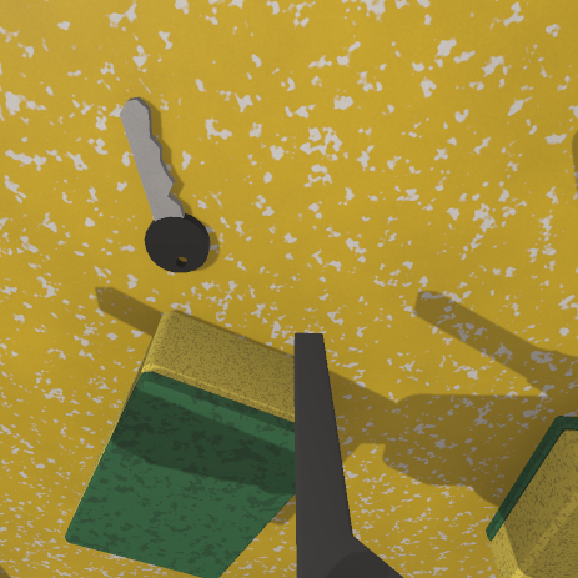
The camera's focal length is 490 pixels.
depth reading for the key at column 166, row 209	0.14 meters
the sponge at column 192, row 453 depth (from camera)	0.16 meters
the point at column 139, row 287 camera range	0.17 meters
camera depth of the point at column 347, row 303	0.17 meters
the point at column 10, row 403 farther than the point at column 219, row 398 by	0.05 meters
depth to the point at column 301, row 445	0.09 meters
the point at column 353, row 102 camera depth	0.13 meters
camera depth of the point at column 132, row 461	0.16 meters
